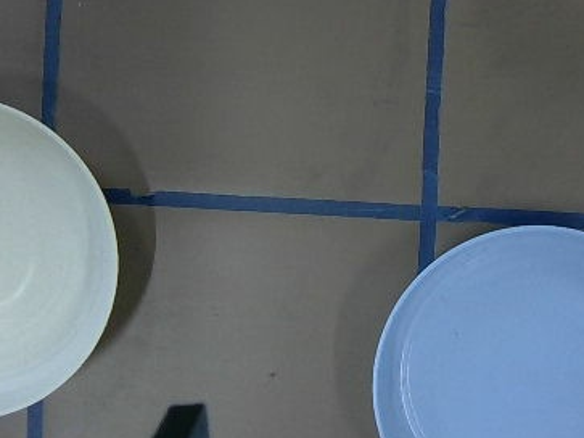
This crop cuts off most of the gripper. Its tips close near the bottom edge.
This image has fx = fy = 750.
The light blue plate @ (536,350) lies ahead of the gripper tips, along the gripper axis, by 12.1in.
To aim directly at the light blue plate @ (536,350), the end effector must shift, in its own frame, down.
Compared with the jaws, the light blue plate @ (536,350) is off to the right.
